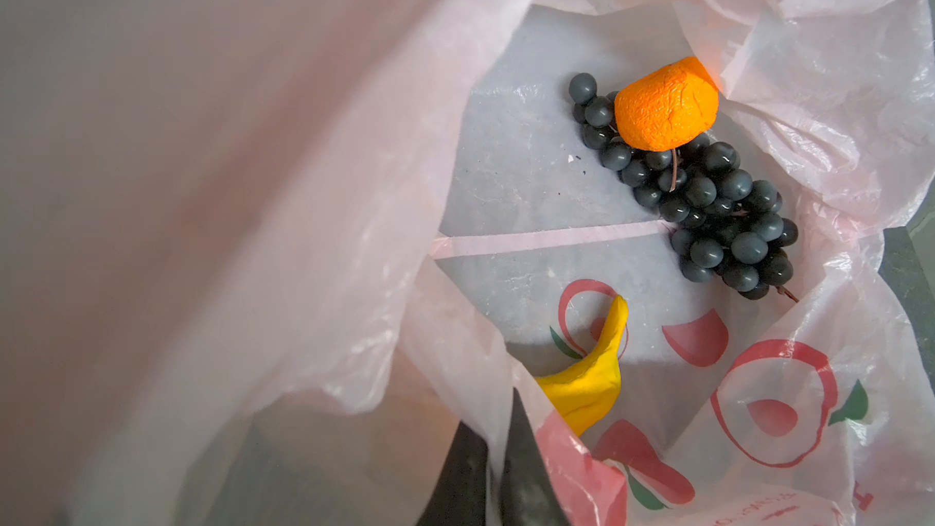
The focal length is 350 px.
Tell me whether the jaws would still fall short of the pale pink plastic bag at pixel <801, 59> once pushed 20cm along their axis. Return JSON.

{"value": false}

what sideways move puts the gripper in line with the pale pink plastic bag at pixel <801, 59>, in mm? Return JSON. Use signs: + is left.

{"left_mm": -147}

